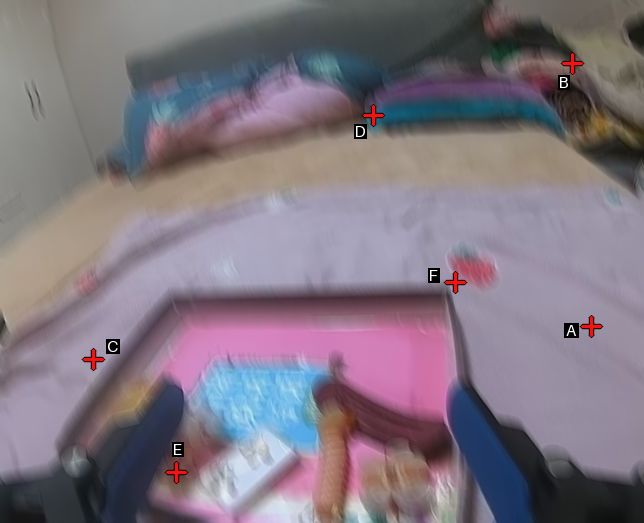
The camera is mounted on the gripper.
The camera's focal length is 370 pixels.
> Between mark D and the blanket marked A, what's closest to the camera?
the blanket marked A
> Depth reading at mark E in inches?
approx. 9.0 inches
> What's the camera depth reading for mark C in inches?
approx. 14.1 inches
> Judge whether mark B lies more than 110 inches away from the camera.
no
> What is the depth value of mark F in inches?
approx. 14.6 inches
